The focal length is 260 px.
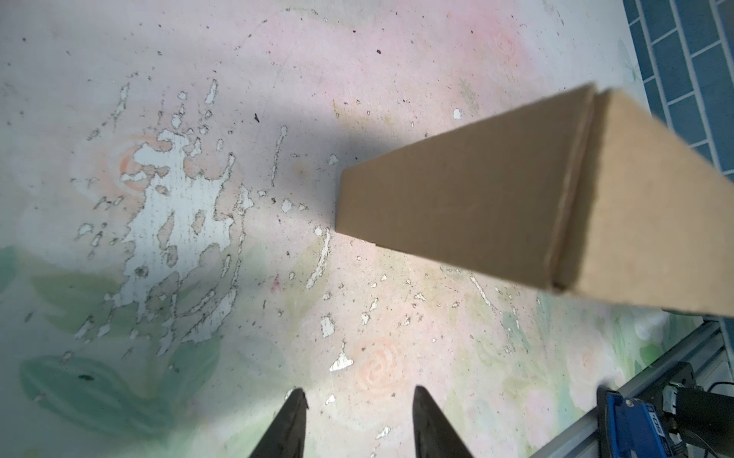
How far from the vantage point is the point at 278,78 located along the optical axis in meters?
0.179

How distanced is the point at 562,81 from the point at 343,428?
1.575ft

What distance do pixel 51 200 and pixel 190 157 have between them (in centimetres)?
6.2

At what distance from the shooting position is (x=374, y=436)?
17.3cm

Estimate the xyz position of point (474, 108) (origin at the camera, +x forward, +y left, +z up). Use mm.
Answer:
(267, -122, 137)

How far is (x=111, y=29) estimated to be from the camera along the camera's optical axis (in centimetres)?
14.2

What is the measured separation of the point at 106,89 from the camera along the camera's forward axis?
13.7cm

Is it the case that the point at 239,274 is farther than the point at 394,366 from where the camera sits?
No

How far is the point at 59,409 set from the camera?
113 millimetres

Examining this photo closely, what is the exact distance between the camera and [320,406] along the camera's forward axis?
0.528ft

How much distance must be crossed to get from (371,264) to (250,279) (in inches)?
3.23

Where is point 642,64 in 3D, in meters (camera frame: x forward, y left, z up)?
(0.554, -0.611, 0.372)

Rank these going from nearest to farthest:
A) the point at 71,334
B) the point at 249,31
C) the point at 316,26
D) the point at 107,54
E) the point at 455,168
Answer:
the point at 455,168, the point at 71,334, the point at 107,54, the point at 249,31, the point at 316,26

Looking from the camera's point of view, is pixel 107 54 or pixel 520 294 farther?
pixel 520 294

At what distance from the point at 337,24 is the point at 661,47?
2.450ft

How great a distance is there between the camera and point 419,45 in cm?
24.5

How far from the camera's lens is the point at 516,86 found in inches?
12.07
